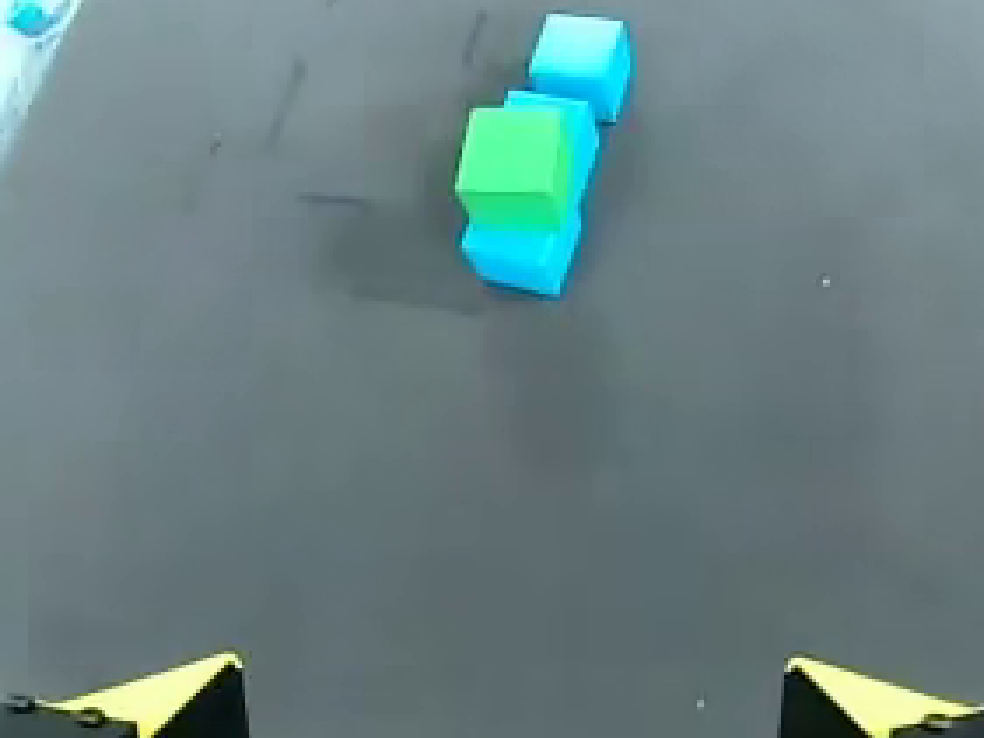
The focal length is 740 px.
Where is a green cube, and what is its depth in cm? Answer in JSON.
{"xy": [513, 183], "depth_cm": 21.0}
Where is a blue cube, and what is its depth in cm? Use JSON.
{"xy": [583, 61], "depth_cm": 24.6}
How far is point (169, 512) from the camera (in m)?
0.281
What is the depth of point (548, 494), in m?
0.249
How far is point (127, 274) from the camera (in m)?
0.312
